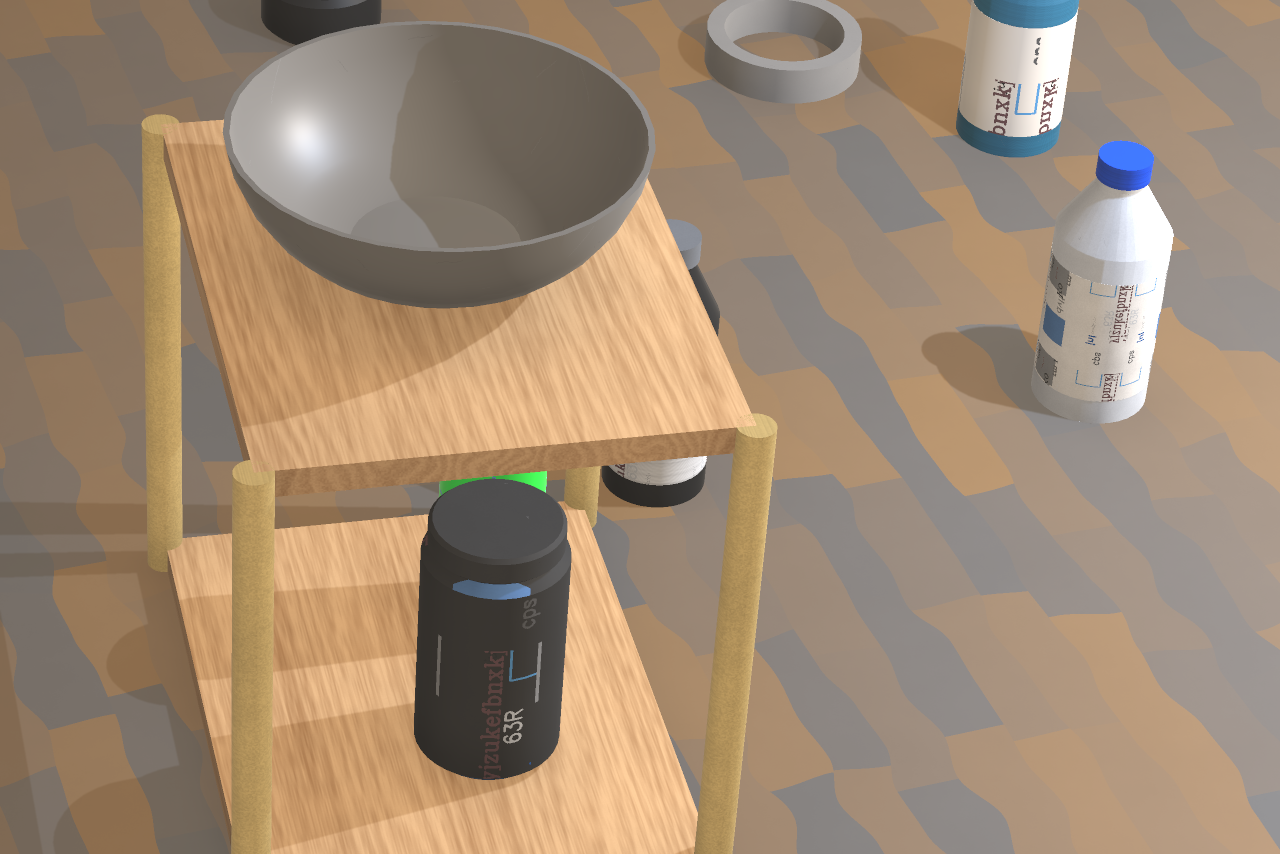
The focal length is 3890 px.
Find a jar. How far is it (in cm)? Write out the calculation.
Location: (492, 629)
Edges: (418, 626), (565, 632)
Apparent span = √((565 - 418)² + (632 - 626)²) = 147 px
Actual span ≈ 6.9 cm
Depth = focal length · actual span / apparent span = 3890 · 6.9 / 147 = 182.6 cm
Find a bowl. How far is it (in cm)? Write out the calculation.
Location: (438, 159)
Edges: (230, 165), (651, 165)
Apparent span = 651 - 230 = 421 px
Actual span ≈ 19.0 cm
Depth = focal length · actual span / apparent span = 3890 · 19.0 / 421 = 175.6 cm
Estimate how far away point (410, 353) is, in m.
1.73
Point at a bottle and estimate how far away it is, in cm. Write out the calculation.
Location: (1104, 293)
Edges: (1083, 421), (1128, 141)
Apparent span = √((1128 - 1083)² + (421 - 141)²) = 284 px
Actual span ≈ 16.3 cm
Depth = focal length · actual span / apparent span = 3890 · 16.3 / 284 = 223.3 cm
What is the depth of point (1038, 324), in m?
2.25
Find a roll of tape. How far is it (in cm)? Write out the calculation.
Location: (777, 73)
Edges: (705, 52), (859, 52)
Apparent span = 859 - 705 = 154 px
Actual span ≈ 9.6 cm
Depth = focal length · actual span / apparent span = 3890 · 9.6 / 154 = 242.5 cm
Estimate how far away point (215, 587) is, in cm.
198.4
